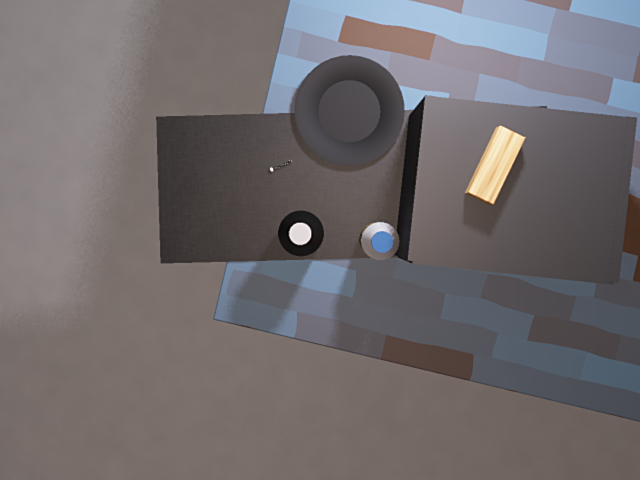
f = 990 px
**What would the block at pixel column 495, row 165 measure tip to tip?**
0.10 metres

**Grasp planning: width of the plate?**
0.17 metres

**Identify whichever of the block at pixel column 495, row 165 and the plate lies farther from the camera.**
the plate

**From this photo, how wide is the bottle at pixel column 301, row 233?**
0.06 metres

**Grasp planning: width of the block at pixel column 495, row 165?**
0.04 metres

